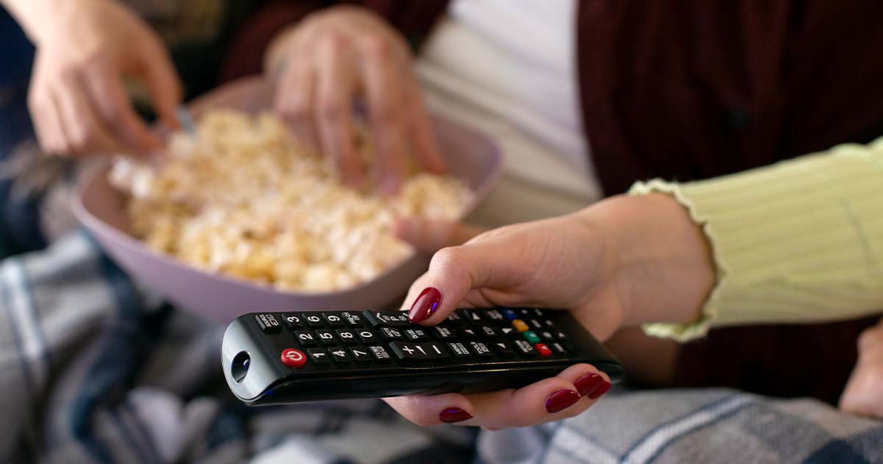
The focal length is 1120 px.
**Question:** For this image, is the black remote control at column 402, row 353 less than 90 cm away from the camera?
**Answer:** yes

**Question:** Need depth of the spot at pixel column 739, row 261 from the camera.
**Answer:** 58.6 cm

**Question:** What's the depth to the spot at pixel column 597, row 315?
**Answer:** 55.2 cm

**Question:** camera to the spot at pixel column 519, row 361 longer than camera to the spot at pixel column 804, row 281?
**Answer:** no

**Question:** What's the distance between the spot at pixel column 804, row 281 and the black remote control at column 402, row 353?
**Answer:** 25.7 cm

